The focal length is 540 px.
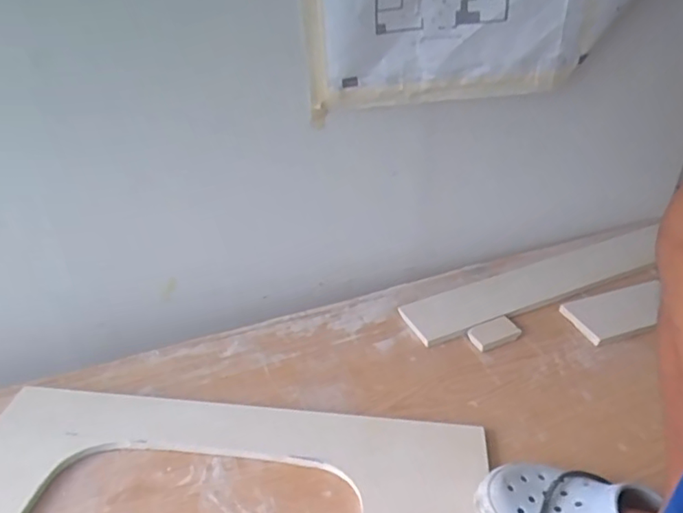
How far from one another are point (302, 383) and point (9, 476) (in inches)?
15.77

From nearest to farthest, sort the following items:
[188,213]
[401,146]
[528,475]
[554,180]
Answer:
[528,475] < [188,213] < [401,146] < [554,180]

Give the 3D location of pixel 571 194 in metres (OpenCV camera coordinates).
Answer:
(0.518, -0.139, 1.228)

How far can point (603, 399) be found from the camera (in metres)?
0.812

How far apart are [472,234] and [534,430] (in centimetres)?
51.1

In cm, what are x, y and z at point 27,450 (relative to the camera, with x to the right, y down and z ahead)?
(-41.9, 25.8, 72.8)

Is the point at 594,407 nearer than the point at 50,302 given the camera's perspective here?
Yes

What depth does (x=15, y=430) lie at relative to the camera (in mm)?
749

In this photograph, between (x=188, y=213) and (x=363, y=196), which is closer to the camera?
(x=188, y=213)

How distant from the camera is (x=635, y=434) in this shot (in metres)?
0.758

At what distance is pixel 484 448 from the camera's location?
28.00 inches

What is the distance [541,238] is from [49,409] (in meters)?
1.019

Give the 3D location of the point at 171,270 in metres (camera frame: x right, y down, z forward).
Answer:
(-0.310, 0.026, 0.994)

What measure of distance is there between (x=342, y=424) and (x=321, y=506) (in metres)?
0.117

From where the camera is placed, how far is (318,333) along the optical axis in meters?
0.942

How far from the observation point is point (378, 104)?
3.062 ft

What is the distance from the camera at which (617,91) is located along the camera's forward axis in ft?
3.787

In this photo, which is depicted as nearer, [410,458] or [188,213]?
[410,458]

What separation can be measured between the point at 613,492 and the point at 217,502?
460 millimetres

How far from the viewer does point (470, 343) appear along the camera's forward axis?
912 millimetres

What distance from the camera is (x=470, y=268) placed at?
1.127 metres

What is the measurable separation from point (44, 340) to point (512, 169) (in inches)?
38.20

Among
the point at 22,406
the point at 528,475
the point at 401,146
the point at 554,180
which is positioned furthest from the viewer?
the point at 554,180
